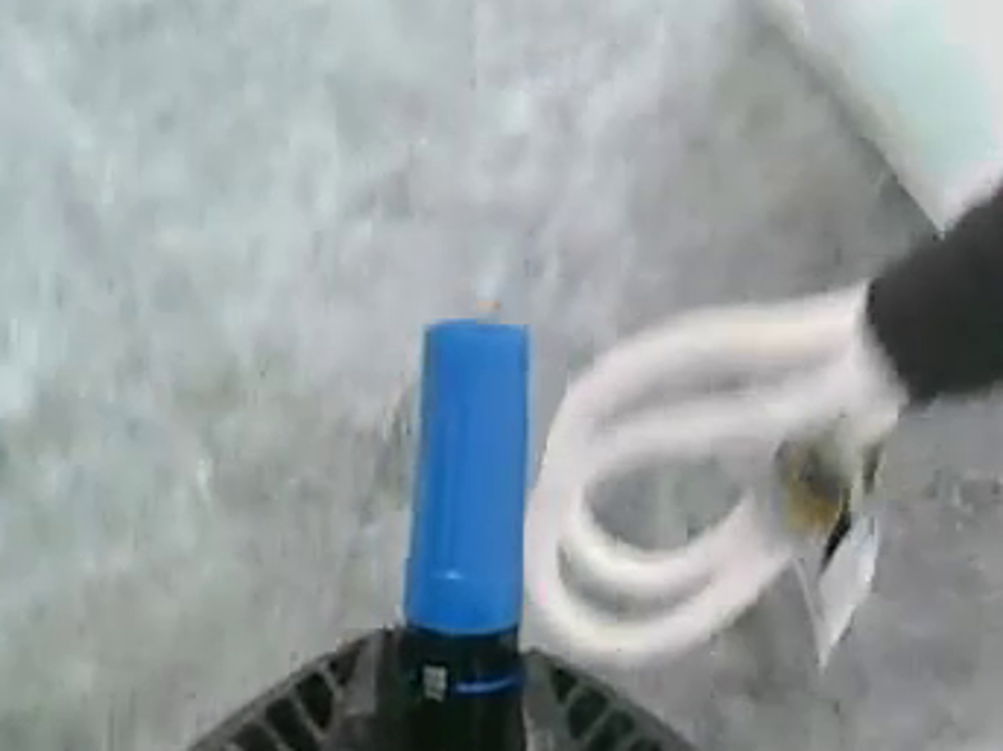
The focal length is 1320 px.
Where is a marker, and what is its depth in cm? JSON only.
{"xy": [466, 466], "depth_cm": 12.2}
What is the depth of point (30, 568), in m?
0.235
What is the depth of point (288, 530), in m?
0.246
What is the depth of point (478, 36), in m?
0.298
